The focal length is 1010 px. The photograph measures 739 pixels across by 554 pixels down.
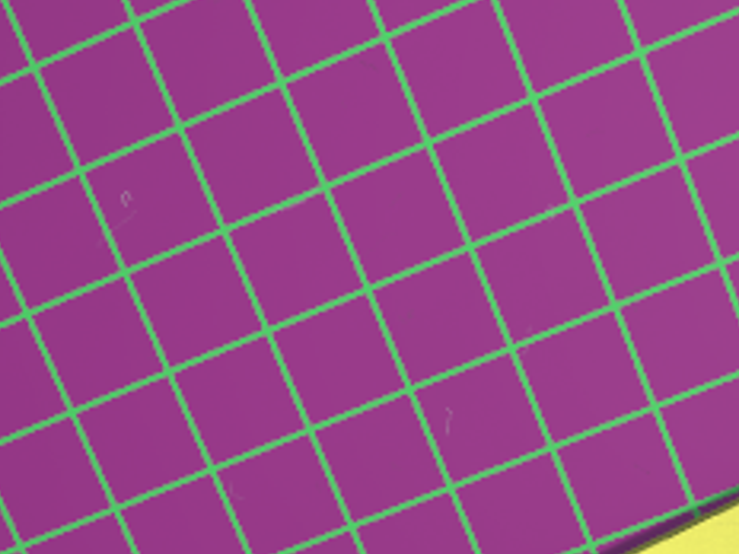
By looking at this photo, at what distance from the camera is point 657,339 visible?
169 millimetres

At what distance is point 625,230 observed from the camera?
0.17m

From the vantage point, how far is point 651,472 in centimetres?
17.1

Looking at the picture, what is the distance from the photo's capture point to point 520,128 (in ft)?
0.55

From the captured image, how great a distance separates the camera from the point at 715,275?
0.17 metres

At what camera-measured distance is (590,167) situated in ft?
0.55

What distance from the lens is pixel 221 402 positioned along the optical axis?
0.562ft

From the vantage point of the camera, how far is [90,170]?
169mm
